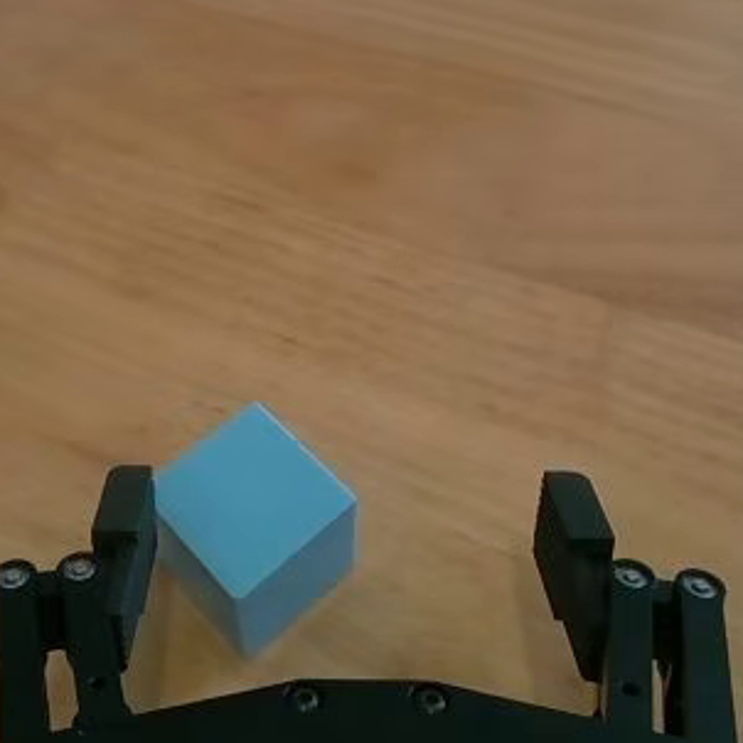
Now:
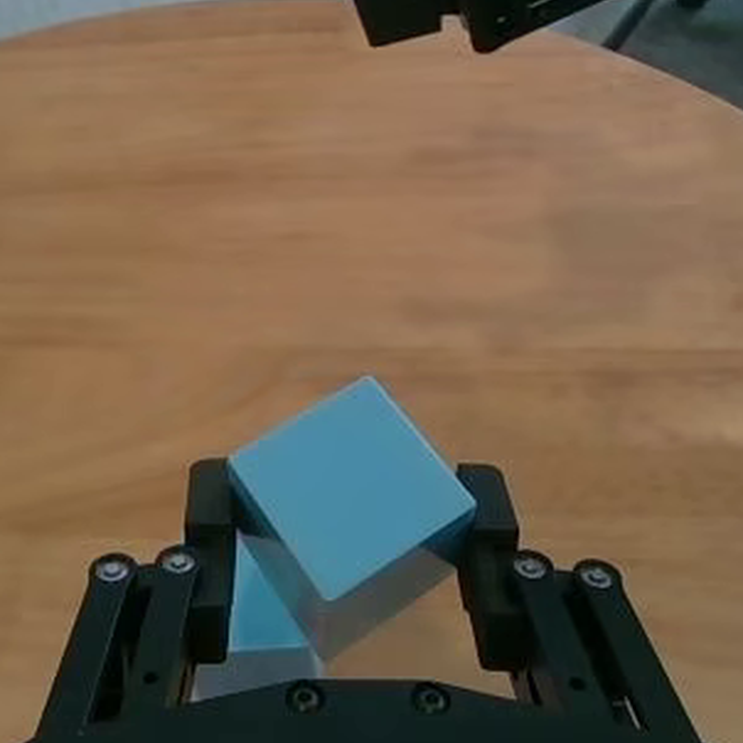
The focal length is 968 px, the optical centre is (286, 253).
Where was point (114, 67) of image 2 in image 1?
out of view
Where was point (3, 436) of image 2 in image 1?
[563, 190]
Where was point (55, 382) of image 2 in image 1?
[622, 150]
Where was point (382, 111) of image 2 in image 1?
out of view
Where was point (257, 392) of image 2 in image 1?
out of view
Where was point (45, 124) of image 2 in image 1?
out of view
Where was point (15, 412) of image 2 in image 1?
[576, 168]
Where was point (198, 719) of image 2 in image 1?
on the gripper
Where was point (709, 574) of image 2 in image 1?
out of view
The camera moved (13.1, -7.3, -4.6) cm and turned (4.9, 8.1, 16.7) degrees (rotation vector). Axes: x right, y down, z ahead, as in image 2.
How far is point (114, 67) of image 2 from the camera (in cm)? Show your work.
Match in image 1: out of view, so can't triangulate
Depth by eye ≈ 47.5 cm
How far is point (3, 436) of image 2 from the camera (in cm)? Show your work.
Match in image 1: (563, 190)
Lens distortion: small
Corrected for the turn = (563, 190) rotated by (-4.9, -8.1, -16.7) degrees = (404, 218)
Shift in x = 404 - 3 = 401 px
Pixels from centre = 404 - 286 = 118 px
Depth = (focal length * move right - pixels from centre * move ahead) / shift = (968 * 13.1 - 118 * (-4.6)) / 401 = (12680.8 - (-542.8)) / 401 = 13223.6 / 401 = 33.0 cm
